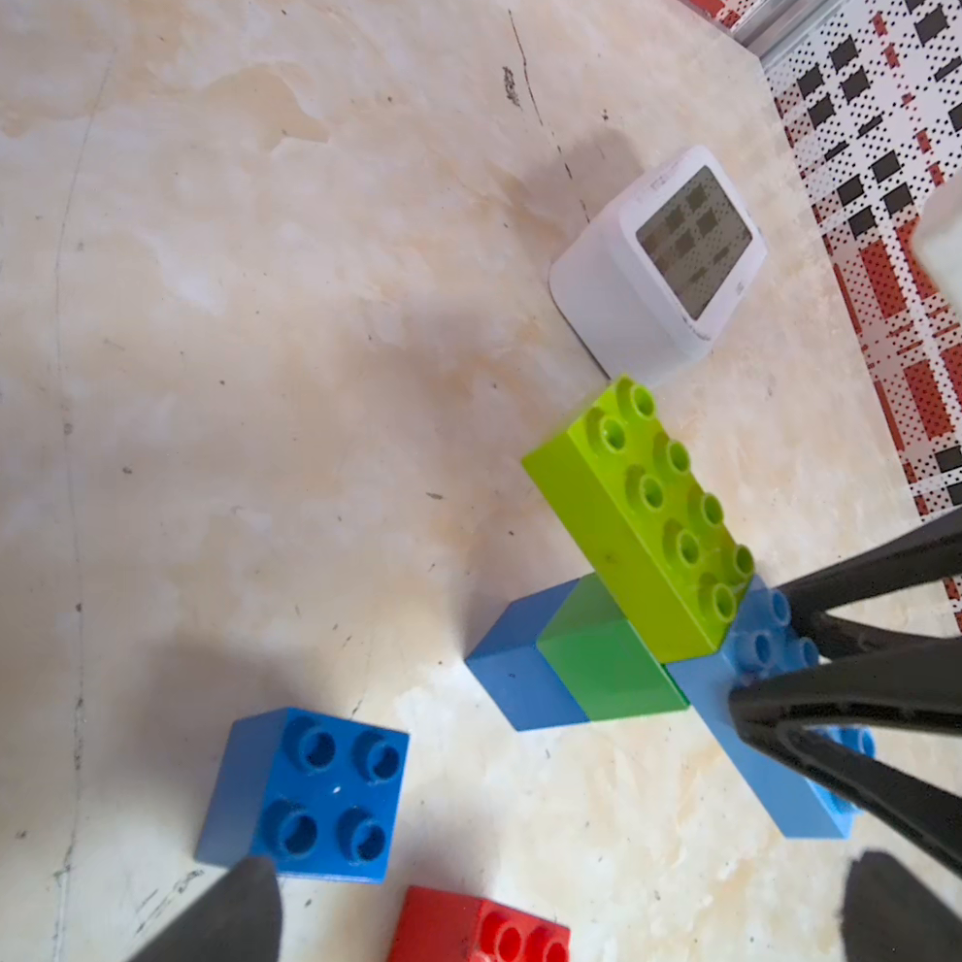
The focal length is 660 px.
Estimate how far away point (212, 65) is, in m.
0.22
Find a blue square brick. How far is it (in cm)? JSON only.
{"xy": [309, 783], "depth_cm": 14.4}
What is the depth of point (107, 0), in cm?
20.2
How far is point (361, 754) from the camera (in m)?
0.15
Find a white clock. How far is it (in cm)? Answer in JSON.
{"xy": [658, 270], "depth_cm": 29.0}
